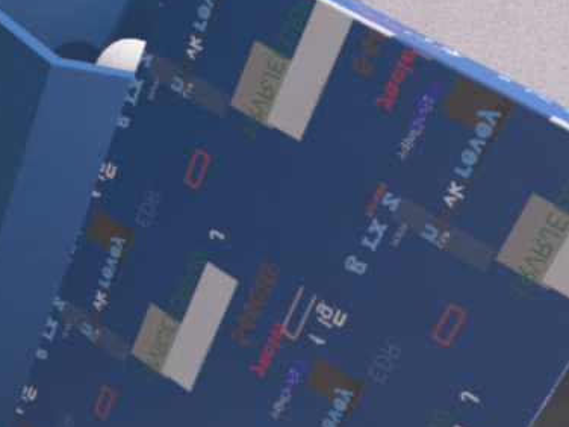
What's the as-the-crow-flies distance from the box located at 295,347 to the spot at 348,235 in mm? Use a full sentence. In the real scene, the box located at 295,347 and the spot at 348,235 are separated by 45 mm, point to point.
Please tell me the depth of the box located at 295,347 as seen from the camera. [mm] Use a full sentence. The range from the camera to the box located at 295,347 is 307 mm.
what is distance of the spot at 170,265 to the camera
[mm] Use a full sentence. The spot at 170,265 has a depth from the camera of 328 mm.
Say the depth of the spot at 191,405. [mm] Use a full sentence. Measured from the camera, the spot at 191,405 is 331 mm away.
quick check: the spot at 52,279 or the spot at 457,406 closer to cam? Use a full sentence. Between the spot at 52,279 and the spot at 457,406, the lens is nearest to the spot at 457,406.
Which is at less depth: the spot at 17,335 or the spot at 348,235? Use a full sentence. In the depth comparison of the spot at 17,335 and the spot at 348,235, the closer one is the spot at 348,235.
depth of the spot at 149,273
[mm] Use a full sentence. The camera is separated from the spot at 149,273 by 333 mm.
